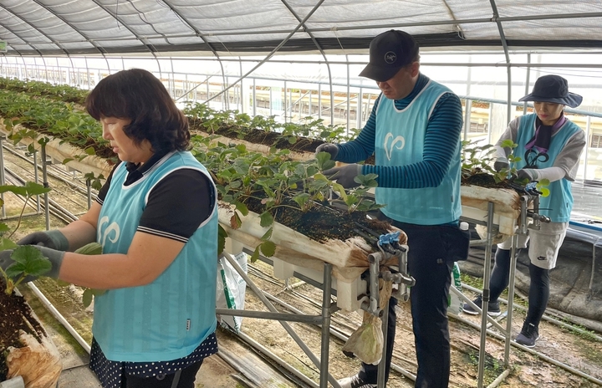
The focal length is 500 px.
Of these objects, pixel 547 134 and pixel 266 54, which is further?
pixel 266 54

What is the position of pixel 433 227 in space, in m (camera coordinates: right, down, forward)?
(0.55, 0.14, 2.08)

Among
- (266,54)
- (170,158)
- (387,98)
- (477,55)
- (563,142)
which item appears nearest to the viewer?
(170,158)

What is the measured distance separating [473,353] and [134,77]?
2809 mm

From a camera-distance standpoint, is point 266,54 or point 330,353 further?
point 266,54

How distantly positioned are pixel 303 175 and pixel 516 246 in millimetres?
1557

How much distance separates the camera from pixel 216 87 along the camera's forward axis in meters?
12.7

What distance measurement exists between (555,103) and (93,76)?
1689 cm

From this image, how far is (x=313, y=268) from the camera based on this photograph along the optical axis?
5.74 feet

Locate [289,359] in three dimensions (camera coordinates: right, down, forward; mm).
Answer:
(-68, 1005, 3012)

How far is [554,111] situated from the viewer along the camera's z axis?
3057mm

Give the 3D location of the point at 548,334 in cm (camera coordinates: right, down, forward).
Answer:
(175, 100, 353)

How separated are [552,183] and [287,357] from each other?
195 centimetres

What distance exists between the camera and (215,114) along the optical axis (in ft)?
16.0

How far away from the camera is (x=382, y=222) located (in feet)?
6.10

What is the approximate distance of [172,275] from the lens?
1.26 meters

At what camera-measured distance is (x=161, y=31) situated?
26.4 ft

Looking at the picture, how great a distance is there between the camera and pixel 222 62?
9.23m

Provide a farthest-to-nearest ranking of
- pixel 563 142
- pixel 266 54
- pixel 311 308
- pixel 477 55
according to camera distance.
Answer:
pixel 266 54 > pixel 477 55 > pixel 311 308 > pixel 563 142

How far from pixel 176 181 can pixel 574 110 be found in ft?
15.1

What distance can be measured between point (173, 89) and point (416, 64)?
944 cm

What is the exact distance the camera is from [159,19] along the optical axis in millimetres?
7469

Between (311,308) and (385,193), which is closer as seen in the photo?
(385,193)
